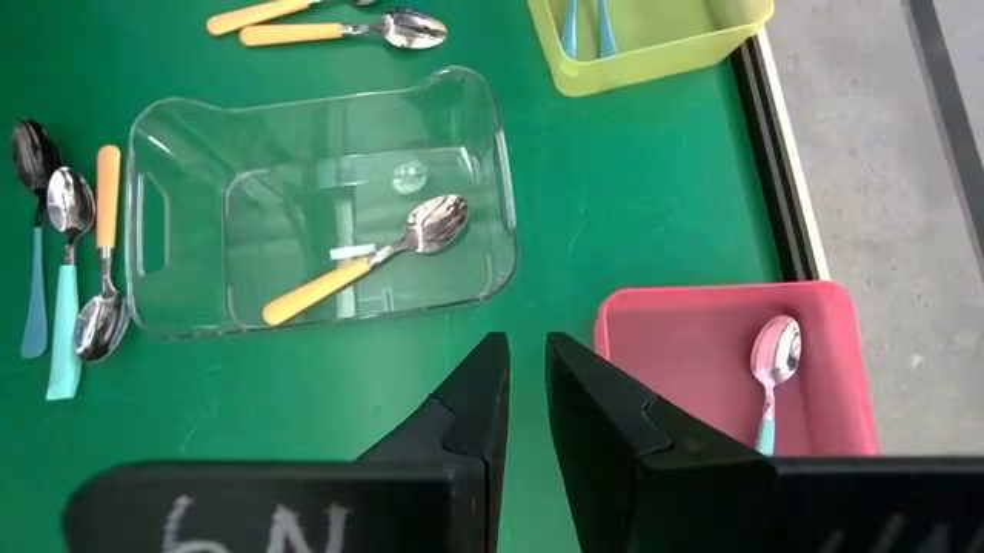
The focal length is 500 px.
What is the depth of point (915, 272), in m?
1.29
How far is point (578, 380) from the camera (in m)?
0.08
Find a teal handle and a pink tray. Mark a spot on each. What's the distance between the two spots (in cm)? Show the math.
Teal handle: pixel (66, 363), depth ≈ 40.2 cm
Pink tray: pixel (674, 332), depth ≈ 42.5 cm
Offset across the image ≈ 50.0 cm
Depth offset = 42.5 - 40.2 = 2.3 cm
Straight-line distance = sqrt(offset across the image^2 + depth offset^2) = sqrt(50.0^2 + 2.3^2) = 50.1 cm
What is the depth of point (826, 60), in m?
1.41
